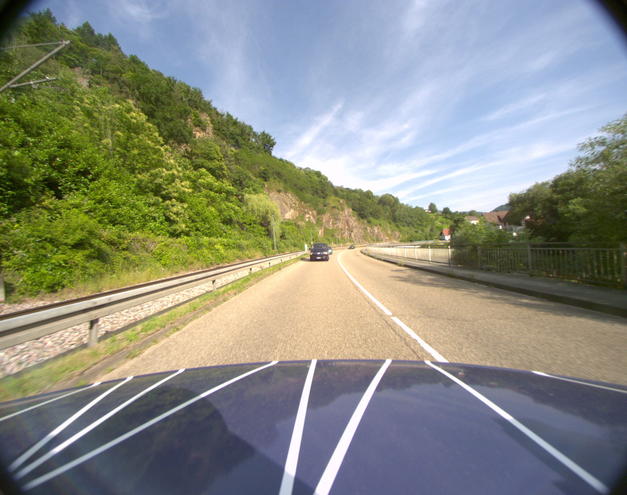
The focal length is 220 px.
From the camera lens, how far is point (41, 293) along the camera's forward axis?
748 cm

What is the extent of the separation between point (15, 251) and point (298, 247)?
175 ft

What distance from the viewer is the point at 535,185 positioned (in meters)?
46.9

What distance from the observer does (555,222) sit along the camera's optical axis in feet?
136

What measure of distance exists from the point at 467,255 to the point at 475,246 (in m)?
0.78

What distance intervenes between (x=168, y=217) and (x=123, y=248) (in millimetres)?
11724

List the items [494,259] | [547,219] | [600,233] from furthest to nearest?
[547,219] → [494,259] → [600,233]

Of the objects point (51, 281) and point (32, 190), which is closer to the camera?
point (51, 281)

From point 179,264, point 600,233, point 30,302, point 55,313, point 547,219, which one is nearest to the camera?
point 600,233

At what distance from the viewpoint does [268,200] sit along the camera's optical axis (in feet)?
162

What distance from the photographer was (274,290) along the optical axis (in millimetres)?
8587

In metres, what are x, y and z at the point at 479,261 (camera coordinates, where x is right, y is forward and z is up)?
(7.49, 10.01, -0.50)

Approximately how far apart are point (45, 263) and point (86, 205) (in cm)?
606

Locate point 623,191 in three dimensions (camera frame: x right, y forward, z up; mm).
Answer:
(7901, 5634, 1501)

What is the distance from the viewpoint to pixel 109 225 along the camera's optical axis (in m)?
13.3

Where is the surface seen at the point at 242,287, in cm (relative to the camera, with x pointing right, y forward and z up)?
(-270, 824, -141)

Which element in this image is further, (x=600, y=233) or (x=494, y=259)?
(x=494, y=259)

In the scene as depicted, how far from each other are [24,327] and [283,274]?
9457mm

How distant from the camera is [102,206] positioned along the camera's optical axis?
42.0ft

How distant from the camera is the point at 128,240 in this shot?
11.9m

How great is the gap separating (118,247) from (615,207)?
1845 cm

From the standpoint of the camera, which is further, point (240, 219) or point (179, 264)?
point (240, 219)

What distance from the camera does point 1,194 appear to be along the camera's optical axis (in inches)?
337
